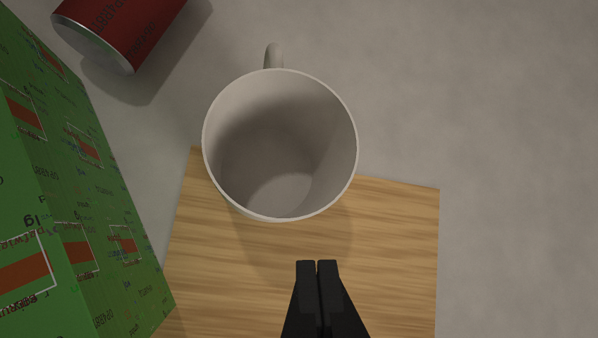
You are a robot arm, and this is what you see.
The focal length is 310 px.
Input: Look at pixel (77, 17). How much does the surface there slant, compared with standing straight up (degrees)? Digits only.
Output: 88
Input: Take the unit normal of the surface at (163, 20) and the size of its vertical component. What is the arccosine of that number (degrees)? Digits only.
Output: 84
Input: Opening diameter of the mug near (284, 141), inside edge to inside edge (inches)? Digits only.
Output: 4
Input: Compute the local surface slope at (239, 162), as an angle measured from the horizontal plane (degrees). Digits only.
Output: 0
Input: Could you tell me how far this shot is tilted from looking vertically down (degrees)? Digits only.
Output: 16
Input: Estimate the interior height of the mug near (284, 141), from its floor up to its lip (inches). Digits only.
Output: 4
